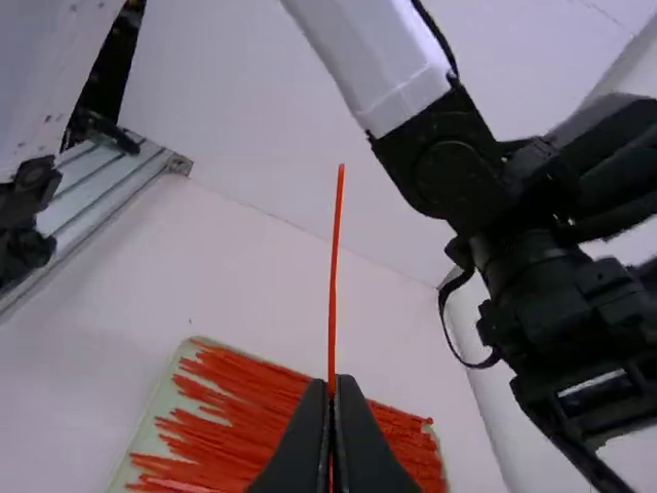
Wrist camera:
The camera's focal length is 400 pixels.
The spot at pixel column 376, row 138 is how far from the spot at pixel column 94, row 191 in cm? No need to be exact.

51cm

At what distance from the camera does the spot at pixel column 580, row 422 appear in cm? No need to be exact.

17cm

Would you say the spot at pixel column 591, row 79 or the spot at pixel column 376, row 138 is farther from the camera?

the spot at pixel column 591, row 79

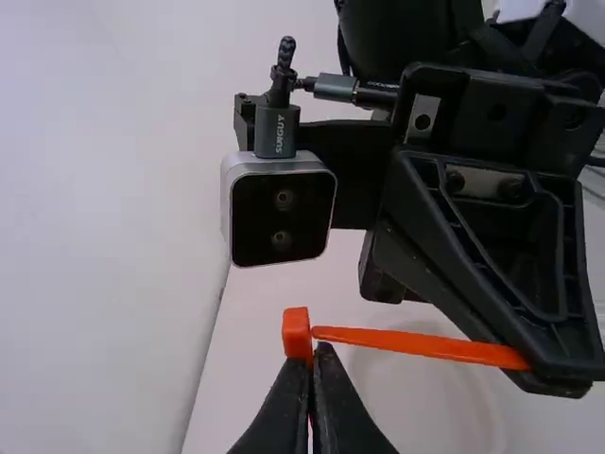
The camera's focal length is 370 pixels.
The strap near column 407, row 343 is how far from the spot at pixel column 370, row 213 in cm? No need to be exact.

9cm

At what distance from the camera does the strap near column 407, row 343 appear in cm? No need to be exact.

8cm

Would you say the spot at pixel column 512, row 90 or the spot at pixel column 194, row 214 is farther from the camera?

the spot at pixel column 194, row 214

